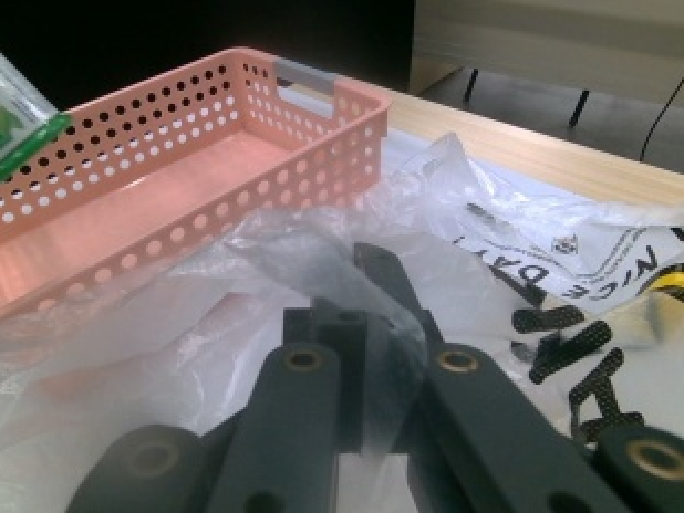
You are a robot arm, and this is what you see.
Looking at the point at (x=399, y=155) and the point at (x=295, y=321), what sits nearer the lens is the point at (x=295, y=321).
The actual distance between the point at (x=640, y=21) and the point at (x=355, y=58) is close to 69.5 cm.
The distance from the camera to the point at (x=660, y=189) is 39.1 cm.
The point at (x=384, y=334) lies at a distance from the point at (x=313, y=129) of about 35.8 cm.
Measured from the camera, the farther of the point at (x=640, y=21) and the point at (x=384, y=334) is the point at (x=640, y=21).
